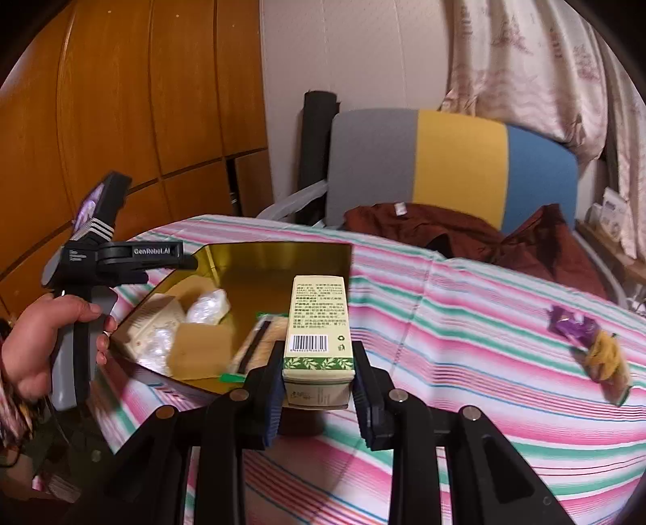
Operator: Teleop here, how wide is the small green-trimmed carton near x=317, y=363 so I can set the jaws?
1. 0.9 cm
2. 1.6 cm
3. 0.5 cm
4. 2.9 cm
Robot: 4
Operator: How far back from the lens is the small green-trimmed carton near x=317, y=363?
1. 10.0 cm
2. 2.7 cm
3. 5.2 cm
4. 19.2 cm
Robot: 1
